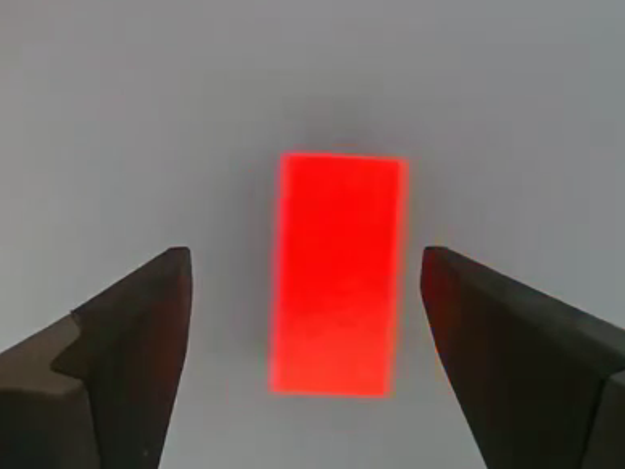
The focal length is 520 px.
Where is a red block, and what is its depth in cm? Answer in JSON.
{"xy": [342, 189], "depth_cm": 12.6}
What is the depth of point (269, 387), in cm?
14.7
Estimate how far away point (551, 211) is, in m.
0.142
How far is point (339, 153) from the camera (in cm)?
14.2
